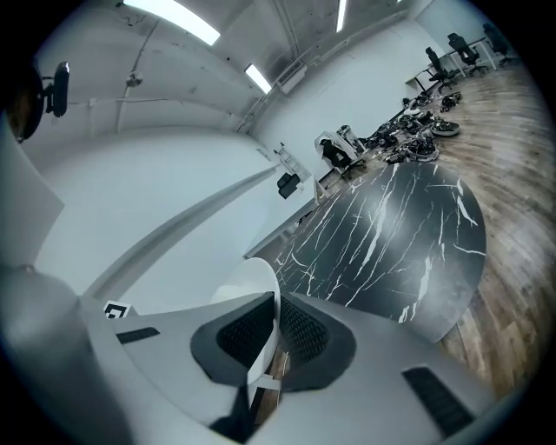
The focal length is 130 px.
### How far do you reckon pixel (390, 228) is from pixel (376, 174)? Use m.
0.4 meters

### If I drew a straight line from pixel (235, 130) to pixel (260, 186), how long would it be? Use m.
2.2 meters

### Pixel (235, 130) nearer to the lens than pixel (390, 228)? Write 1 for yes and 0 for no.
0

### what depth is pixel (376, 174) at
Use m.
0.5 meters

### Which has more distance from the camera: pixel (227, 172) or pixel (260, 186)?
pixel (260, 186)

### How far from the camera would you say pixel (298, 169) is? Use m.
4.2 meters

